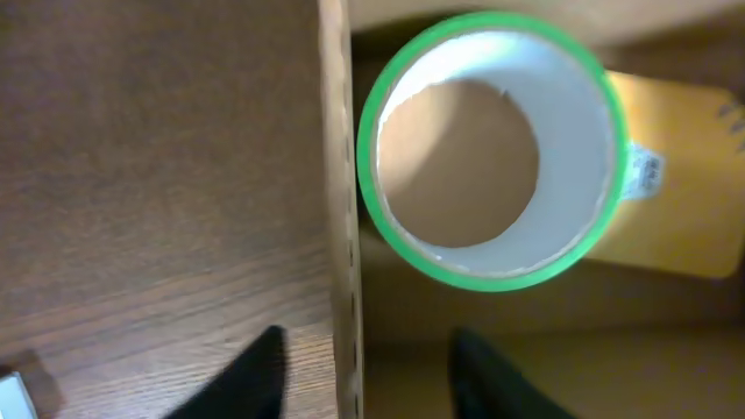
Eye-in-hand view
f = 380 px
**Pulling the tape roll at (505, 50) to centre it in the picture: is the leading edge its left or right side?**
left

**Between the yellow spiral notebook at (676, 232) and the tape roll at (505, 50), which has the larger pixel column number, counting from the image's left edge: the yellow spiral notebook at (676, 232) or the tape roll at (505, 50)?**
the yellow spiral notebook

